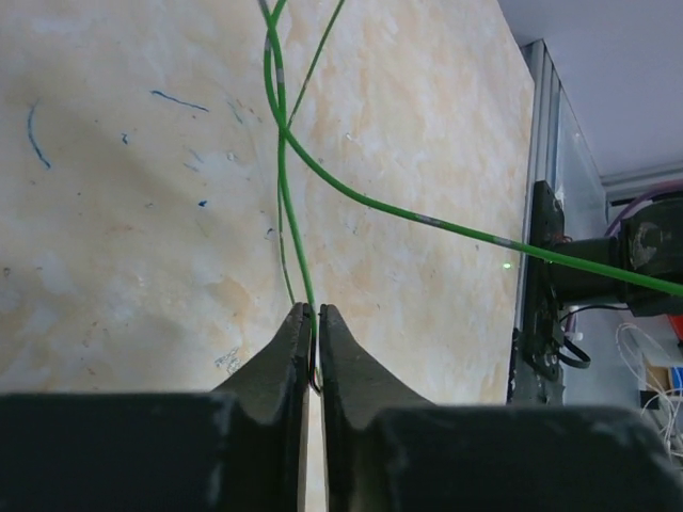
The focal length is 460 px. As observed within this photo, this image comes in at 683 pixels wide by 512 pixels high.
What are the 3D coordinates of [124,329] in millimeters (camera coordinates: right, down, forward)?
(-70, 23, 144)

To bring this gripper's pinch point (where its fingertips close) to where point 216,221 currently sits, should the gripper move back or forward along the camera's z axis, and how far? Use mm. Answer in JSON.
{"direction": "forward", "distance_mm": 28}

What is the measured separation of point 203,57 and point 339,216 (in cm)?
9.8

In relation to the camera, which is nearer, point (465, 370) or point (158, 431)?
point (158, 431)

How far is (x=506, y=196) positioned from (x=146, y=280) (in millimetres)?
356

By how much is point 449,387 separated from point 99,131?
25.3 cm

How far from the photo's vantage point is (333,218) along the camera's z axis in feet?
0.77

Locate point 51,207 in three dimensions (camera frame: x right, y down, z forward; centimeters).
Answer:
(-8.6, -1.4, 13.1)

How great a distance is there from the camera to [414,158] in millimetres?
305

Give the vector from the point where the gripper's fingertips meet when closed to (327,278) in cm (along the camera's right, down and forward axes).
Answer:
(0.2, -0.8, 7.5)

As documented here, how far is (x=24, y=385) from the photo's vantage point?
120 millimetres

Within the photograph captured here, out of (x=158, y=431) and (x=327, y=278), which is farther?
(x=327, y=278)

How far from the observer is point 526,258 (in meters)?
0.45

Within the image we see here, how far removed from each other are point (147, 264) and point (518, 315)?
34.8 cm

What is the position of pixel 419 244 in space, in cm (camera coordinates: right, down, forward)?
(4.9, -0.7, 29.7)

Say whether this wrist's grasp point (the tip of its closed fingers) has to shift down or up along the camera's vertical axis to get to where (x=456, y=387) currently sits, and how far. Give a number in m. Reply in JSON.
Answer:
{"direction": "down", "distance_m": 0.069}

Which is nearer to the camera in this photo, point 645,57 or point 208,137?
point 208,137

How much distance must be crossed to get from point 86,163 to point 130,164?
0.048 ft

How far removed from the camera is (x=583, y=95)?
648 mm

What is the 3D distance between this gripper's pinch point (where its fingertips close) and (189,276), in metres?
0.05

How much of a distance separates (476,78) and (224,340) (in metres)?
0.34

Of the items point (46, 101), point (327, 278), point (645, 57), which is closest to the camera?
point (46, 101)

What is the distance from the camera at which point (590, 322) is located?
59.6cm

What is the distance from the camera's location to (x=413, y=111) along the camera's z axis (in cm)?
31.1

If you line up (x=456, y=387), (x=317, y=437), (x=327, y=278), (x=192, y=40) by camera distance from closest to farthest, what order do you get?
(x=317, y=437)
(x=192, y=40)
(x=327, y=278)
(x=456, y=387)

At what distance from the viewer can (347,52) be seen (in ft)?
0.85

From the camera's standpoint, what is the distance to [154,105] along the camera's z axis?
161 millimetres
